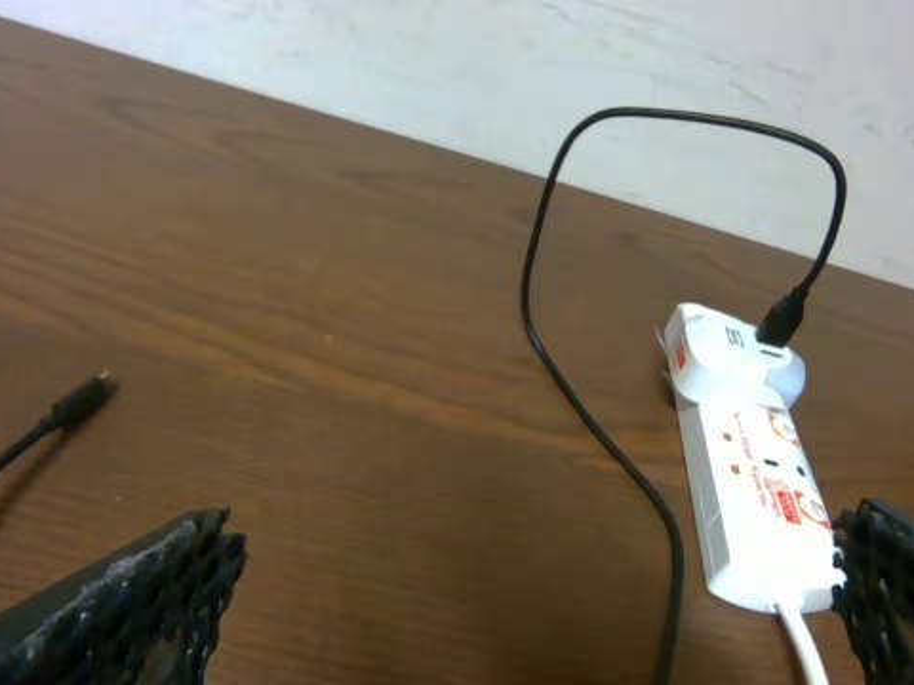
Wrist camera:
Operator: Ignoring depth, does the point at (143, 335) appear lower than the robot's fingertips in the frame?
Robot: No.
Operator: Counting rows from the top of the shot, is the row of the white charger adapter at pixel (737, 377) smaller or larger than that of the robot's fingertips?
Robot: Smaller.
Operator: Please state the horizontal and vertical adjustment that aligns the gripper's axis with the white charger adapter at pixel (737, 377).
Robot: Right by 11.1 centimeters / down by 8.1 centimeters.
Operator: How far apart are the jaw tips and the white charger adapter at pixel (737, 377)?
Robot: 25.5 centimeters.
